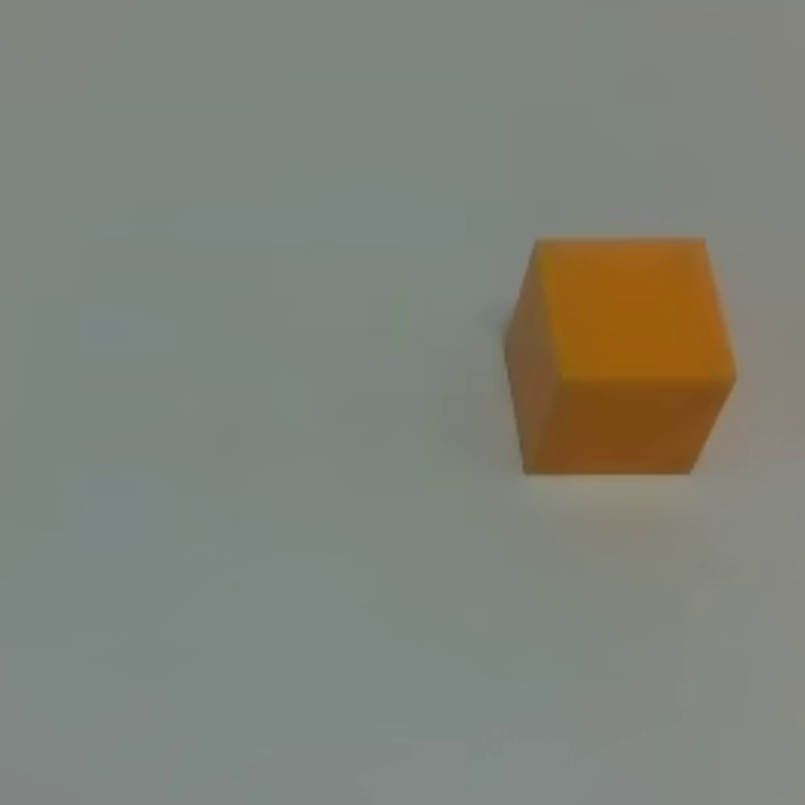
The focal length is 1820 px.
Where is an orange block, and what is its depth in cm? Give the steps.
Position in the image: (620, 355)
Edge pixels: (621, 238), (621, 476)
Apparent size = 476 - 238 = 238 px
Physical size ≈ 5.4 cm
Distance = focal length * physical size / apparent size = 1820 * 5.4 / 238 = 41.3 cm
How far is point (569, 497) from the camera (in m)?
0.415
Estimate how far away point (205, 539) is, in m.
0.399
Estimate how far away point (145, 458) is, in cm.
41.0
